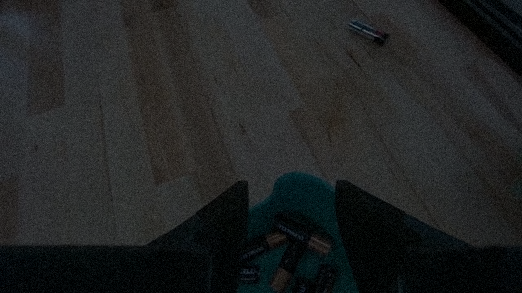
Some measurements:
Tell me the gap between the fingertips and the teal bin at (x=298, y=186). The gap between the jaw tips and the teal bin at (x=298, y=186) is about 7.5 cm.
